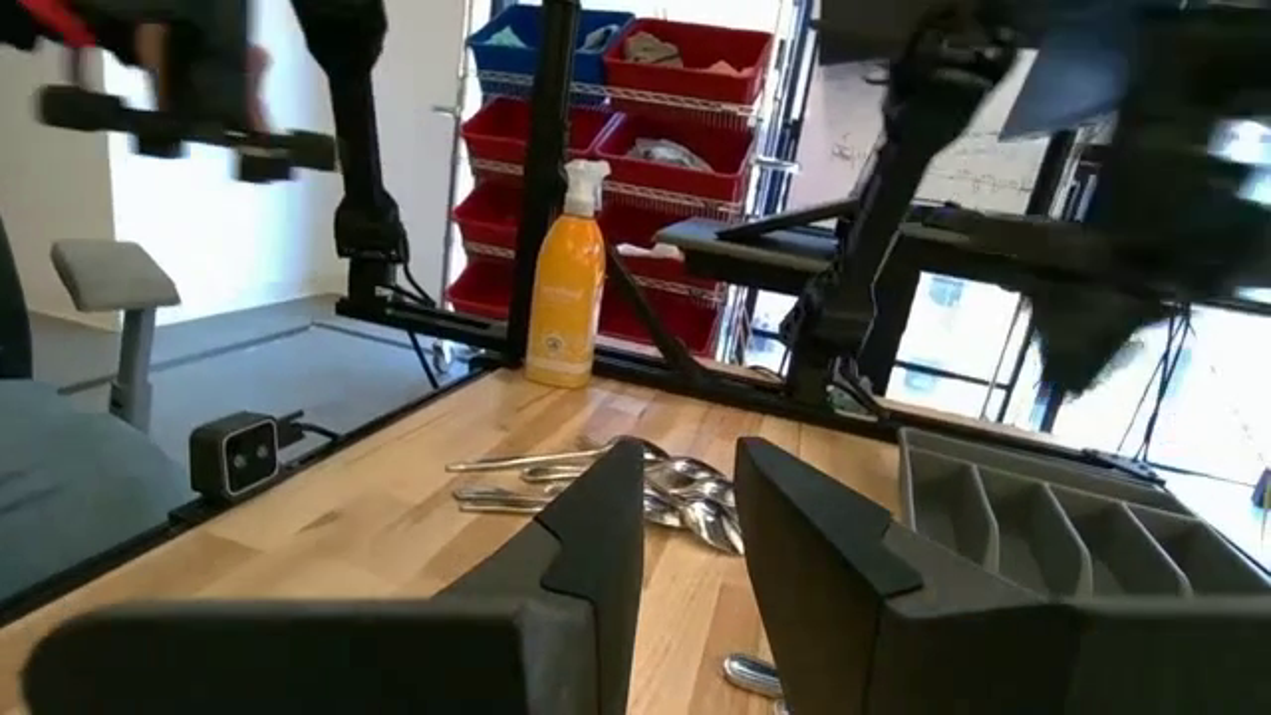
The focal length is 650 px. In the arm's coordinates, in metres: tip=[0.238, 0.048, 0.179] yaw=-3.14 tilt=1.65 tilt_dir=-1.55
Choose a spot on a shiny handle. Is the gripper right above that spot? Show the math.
Shiny handle: pixel (751, 674)
Where the gripper would land: below the picture
Offset right in the picture ≈ 0.083 m
Offset up in the picture ≈ 0.183 m
Picture right, in the arm's axes = (cos(yaw), sin(yaw)) = (cos(-3.14), sin(-3.14)) = (-1.000, -0.002)
Picture up, in the arm's axes = (-sin(yaw), cos(yaw)) = (0.002, -1.000)
Move = offset right × picture right + offset up × picture up = 0.083 × (-1.000, -0.002) + 0.183 × (0.002, -1.000) = (-0.083, -0.183) m
Target = tip + move = (0.238, 0.048) + (-0.083, -0.183) = (0.155, -0.135) m
Length of the move = √((-0.083)² + (-0.183)²) = 0.201 m
Lined up (within 0.02 m)? 0.201 ≥ 0.02, so no
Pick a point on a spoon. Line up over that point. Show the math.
Spoon: pixel (505, 463)
Where the gripper would land: below the picture
Offset right in the picture ≈ -0.087 m
Offset up in the picture ≈ 0.387 m
Picture right, in the arm's axes = (cos(yaw), sin(yaw)) = (cos(-3.14), sin(-3.14)) = (-1.000, -0.002)
Picture up, in the arm's axes = (-sin(yaw), cos(yaw)) = (0.002, -1.000)
Move = offset right × picture right + offset up × picture up = -0.087 × (-1.000, -0.002) + 0.387 × (0.002, -1.000) = (0.088, -0.387) m
Target = tip + move = (0.238, 0.048) + (0.088, -0.387) = (0.326, -0.339) m
Length of the move = √(0.088² + (-0.387)²) = 0.397 m
Lined up already (within 0.02 m)? 0.397 ≥ 0.02, so no
